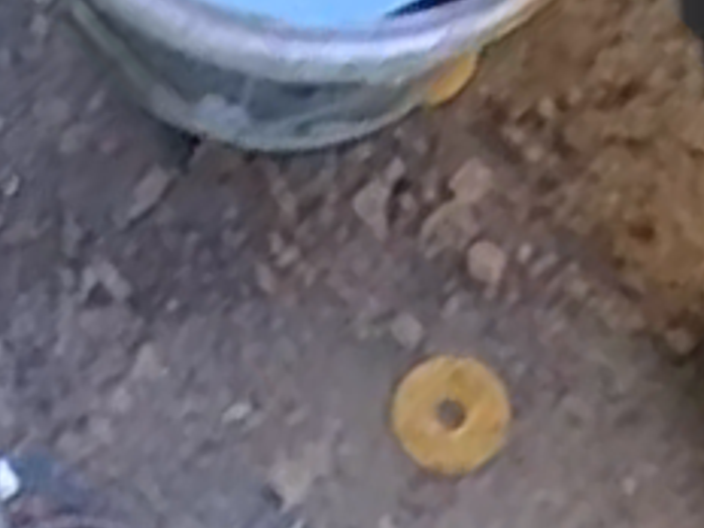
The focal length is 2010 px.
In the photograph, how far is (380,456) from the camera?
3.355 feet

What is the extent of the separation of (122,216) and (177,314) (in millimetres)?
57

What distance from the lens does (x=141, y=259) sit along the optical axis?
3.336 feet

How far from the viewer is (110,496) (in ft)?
3.301

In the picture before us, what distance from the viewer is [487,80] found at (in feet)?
3.487

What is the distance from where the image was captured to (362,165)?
3.424ft

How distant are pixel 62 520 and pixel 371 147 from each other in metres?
0.247

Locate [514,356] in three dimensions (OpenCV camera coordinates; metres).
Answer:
(0.082, 0.047, 1.038)

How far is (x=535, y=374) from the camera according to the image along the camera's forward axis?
1037 mm

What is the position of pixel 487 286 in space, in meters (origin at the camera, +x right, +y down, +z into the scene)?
(0.069, 0.011, 1.041)

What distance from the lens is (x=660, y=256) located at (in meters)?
1.054

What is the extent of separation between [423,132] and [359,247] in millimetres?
72

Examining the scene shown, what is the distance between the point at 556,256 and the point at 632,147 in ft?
0.238

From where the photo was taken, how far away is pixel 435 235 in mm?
1042

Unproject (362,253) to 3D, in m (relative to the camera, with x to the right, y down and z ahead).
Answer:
(0.005, -0.006, 1.034)

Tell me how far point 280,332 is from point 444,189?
0.375ft

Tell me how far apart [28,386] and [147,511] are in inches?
3.37

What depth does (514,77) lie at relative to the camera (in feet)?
3.499
